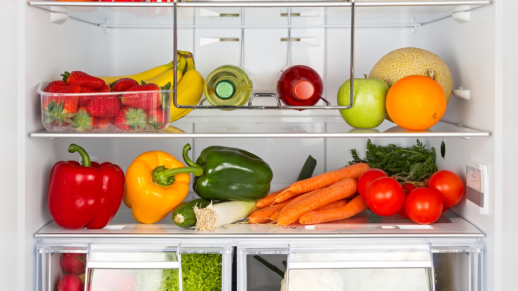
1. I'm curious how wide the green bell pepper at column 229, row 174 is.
6.8 centimeters
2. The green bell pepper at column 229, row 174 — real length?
10.9 centimeters
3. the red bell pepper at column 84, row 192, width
9.8 centimeters
